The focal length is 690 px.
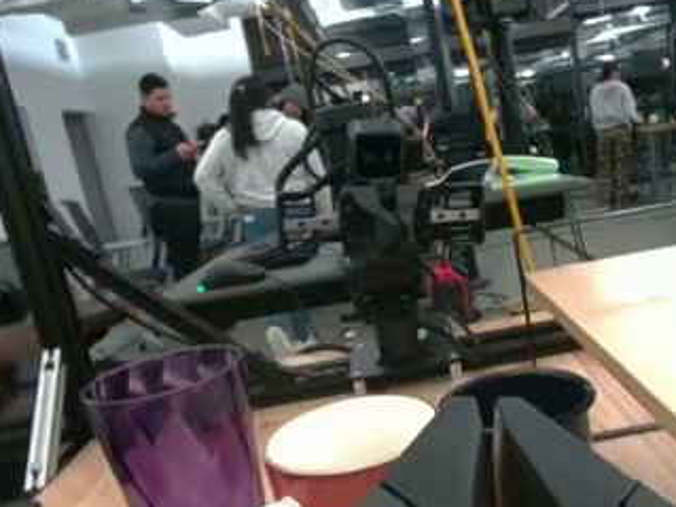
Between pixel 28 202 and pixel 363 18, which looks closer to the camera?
pixel 28 202

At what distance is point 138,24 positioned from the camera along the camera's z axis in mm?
4741

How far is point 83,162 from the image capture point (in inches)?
188.01

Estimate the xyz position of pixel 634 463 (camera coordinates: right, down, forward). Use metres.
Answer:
(0.216, 0.152, 0.467)

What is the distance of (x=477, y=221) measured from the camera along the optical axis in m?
0.626

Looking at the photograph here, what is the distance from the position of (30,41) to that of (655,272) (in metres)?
4.894

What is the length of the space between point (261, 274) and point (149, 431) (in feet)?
2.696

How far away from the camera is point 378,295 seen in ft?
2.488

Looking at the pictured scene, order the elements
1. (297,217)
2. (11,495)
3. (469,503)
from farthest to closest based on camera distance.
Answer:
(11,495)
(297,217)
(469,503)

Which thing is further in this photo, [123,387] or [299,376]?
[299,376]

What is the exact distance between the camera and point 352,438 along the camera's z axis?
35.4 cm

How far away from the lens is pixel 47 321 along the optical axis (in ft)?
2.476

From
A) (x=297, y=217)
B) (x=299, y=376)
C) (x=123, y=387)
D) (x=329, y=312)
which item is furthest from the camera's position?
(x=329, y=312)

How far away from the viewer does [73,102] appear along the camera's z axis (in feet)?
15.559

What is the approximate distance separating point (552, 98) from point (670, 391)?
4547 mm

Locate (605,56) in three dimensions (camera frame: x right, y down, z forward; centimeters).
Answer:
(179.0, -131.8, 450.1)

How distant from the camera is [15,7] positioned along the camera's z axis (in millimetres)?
4510

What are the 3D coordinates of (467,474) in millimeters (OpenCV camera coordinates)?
(15, 25, 75)

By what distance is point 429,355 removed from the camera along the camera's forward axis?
78.1 cm

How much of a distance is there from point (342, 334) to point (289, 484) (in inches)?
25.21

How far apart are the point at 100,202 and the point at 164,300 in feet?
13.962

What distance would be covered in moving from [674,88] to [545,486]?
194.74 inches

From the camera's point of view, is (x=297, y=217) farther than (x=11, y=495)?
No
